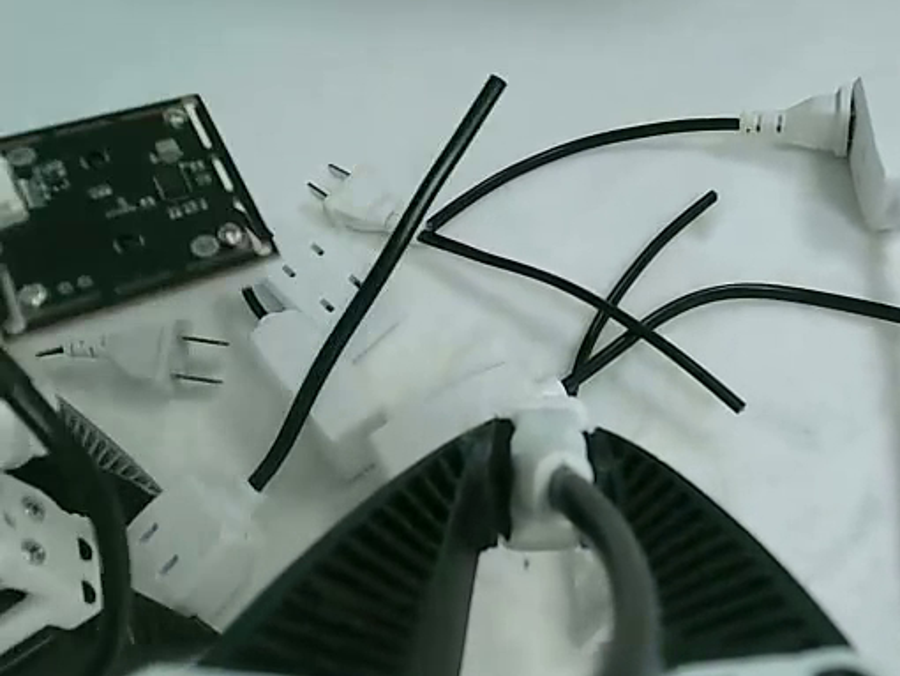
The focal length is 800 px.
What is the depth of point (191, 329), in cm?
29.5
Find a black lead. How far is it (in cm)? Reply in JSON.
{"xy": [692, 126], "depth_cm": 30.4}
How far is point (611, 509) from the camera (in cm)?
11.1
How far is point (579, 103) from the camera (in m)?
0.328
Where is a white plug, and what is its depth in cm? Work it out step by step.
Location: (539, 502)
Edge pixels: (512, 465), (592, 468)
Size in pixels = √((592 - 512)² + (468 - 465)²) = 80 px
Real size ≈ 1.3 cm
Distance = focal length · real size / size in pixels = 800 · 1.3 / 80 = 13.0 cm
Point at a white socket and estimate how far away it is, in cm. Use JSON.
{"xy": [877, 157], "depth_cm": 25.6}
